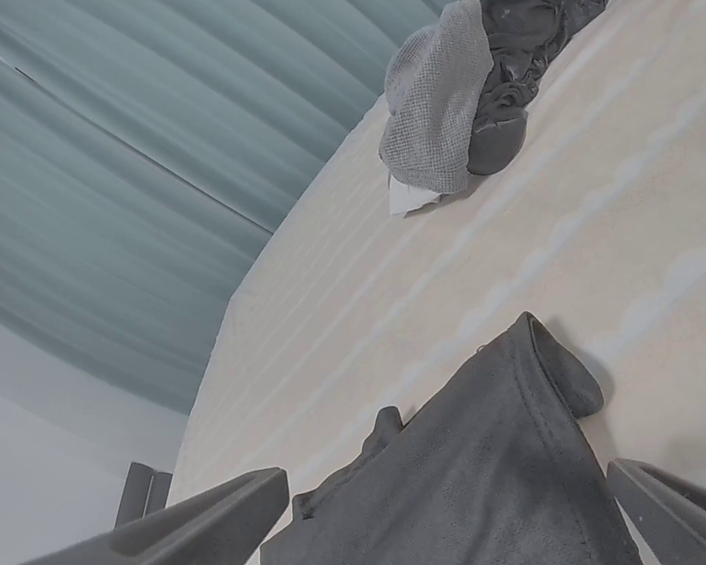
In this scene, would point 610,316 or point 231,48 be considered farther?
point 231,48

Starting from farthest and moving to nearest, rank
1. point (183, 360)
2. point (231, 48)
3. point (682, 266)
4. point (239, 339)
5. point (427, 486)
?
point (183, 360) > point (231, 48) > point (239, 339) > point (427, 486) > point (682, 266)

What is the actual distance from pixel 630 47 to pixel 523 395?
0.295 m

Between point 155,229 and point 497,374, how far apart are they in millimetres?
1839

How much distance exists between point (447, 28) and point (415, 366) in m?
0.291

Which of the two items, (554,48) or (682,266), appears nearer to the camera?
(682,266)

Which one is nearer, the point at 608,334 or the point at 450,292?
the point at 608,334

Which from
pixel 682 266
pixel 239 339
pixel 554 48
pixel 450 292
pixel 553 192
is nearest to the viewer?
pixel 682 266

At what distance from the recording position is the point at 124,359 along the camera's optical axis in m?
2.101

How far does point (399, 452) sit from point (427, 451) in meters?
0.021

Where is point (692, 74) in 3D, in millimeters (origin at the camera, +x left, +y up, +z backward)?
(-206, 140, -137)

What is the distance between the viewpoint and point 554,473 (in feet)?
0.367

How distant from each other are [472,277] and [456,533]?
0.164 meters

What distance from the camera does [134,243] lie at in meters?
1.677

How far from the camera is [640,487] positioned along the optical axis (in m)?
0.059

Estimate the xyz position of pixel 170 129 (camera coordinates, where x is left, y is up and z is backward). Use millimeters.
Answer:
(796, 637, -1400)

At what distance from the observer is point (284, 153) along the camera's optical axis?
4.869 ft

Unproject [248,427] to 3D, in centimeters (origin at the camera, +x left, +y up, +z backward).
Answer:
(16.7, -21.7, -51.9)

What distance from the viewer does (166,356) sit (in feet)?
6.905

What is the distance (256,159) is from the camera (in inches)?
58.90

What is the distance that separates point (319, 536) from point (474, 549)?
5.32 inches

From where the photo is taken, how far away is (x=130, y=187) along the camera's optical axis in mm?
1525

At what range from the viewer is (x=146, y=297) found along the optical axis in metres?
1.853
